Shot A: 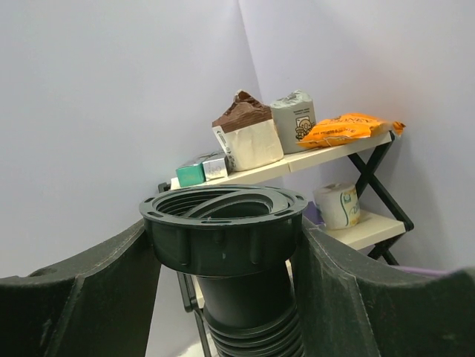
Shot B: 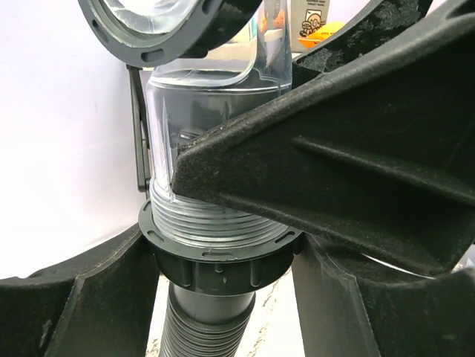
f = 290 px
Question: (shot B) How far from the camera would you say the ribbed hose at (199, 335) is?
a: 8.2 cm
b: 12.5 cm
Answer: b

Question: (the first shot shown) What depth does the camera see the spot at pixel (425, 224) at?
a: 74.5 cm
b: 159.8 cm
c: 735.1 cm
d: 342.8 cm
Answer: a

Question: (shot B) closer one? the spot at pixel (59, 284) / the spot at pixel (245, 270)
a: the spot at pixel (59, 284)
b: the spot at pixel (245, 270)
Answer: a

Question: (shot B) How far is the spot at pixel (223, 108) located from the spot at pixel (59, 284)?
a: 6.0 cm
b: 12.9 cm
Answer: a

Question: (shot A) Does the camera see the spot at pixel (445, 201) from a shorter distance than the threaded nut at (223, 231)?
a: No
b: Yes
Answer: a

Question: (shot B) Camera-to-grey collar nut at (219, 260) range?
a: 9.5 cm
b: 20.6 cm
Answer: a

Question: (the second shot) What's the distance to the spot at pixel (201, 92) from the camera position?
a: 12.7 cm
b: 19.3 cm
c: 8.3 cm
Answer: c

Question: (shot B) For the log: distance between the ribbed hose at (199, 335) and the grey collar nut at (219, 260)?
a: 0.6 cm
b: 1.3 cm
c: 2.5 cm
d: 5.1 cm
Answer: d

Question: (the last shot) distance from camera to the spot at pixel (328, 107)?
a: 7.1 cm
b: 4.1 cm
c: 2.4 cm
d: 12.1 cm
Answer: a

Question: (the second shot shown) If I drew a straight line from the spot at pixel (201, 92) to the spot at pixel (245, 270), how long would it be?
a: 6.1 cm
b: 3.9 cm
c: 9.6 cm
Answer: a

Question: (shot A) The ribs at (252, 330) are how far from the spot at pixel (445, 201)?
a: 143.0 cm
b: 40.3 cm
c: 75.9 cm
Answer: c

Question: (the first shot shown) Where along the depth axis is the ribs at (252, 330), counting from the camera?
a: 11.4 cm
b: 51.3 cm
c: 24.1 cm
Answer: a

